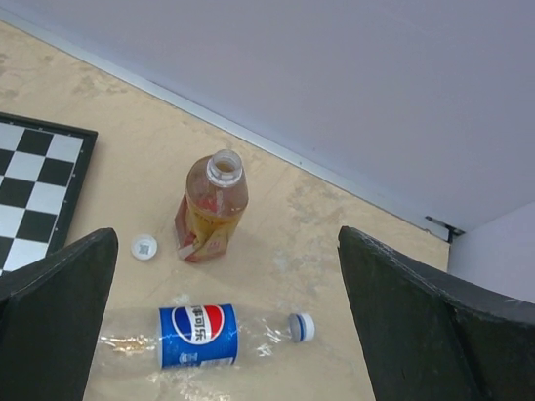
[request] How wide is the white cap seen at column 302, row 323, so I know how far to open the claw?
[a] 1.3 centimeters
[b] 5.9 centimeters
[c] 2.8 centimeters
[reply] c
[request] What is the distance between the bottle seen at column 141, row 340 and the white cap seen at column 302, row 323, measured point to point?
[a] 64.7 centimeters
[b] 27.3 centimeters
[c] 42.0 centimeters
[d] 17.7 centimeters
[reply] d
